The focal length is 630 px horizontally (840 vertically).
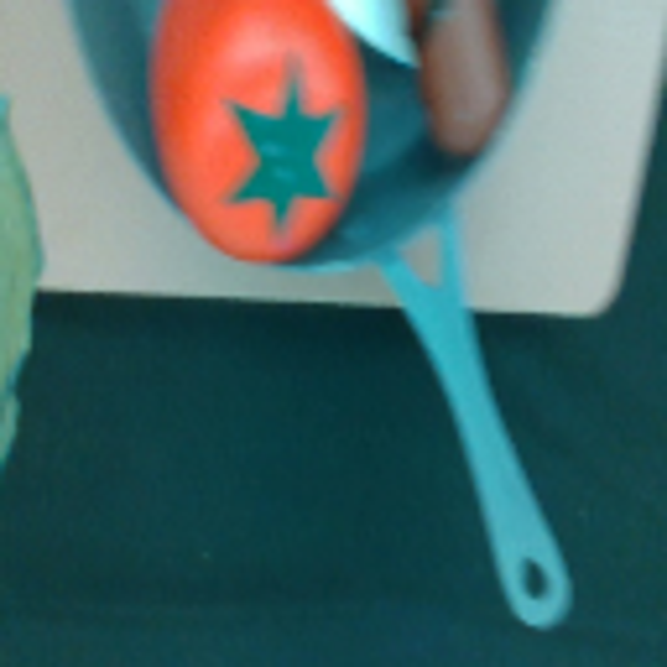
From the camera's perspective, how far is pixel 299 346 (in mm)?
252

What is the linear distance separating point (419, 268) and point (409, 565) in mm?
117

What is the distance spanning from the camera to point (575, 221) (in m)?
0.214

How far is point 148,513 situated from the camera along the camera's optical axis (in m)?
0.273

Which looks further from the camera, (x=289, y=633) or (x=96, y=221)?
(x=289, y=633)

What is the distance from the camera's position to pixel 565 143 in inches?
8.09

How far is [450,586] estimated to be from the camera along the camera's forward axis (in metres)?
0.292

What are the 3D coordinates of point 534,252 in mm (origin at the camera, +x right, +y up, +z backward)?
(68, 22, -217)

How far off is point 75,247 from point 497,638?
22.7 centimetres

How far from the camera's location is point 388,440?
267 mm

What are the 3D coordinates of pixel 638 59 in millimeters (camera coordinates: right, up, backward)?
(94, 65, -198)

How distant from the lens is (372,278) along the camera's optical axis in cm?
22.1

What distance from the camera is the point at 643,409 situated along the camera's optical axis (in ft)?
0.888

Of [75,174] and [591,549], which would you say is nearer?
[75,174]

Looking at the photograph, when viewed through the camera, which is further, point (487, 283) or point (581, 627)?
point (581, 627)

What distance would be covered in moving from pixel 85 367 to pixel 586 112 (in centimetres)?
19.4

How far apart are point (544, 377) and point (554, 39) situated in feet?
0.353
